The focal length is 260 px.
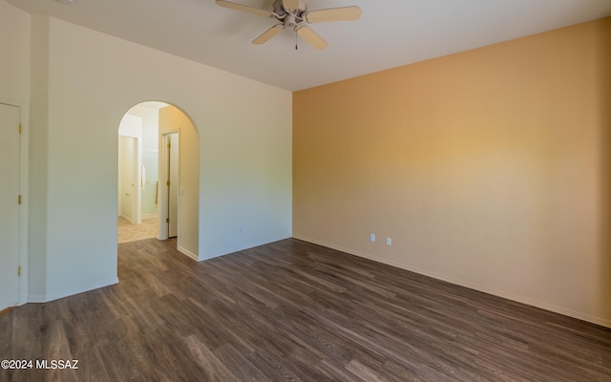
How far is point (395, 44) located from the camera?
10.6ft

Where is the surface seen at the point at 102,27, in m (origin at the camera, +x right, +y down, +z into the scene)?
(-2.32, -1.87, 2.98)

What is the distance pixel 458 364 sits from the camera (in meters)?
2.07

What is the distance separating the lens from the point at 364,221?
4.50m

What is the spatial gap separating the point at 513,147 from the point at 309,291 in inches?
117

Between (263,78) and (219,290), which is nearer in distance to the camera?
(219,290)

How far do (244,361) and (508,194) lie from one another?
11.0 ft

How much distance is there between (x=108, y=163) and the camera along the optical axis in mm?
3275

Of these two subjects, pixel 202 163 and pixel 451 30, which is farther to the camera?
pixel 202 163

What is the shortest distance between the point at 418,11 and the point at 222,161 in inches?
133

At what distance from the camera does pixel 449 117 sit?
354 cm

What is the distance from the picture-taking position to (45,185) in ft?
9.37

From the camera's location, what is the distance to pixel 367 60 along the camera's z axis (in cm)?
376

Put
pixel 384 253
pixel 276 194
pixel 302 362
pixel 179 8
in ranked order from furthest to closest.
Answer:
pixel 276 194 > pixel 384 253 > pixel 179 8 > pixel 302 362

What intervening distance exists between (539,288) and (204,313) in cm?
373

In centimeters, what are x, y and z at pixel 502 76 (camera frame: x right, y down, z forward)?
(236, -136, 311)

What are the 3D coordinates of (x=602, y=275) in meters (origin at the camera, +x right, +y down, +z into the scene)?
(3.00, 0.85, 2.62)

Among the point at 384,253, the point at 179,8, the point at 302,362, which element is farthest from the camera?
the point at 384,253

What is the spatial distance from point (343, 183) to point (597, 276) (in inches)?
129

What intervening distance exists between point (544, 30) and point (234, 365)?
4483mm

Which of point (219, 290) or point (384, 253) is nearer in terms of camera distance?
point (219, 290)

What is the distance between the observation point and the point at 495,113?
318cm

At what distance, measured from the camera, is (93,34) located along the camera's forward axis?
3064mm
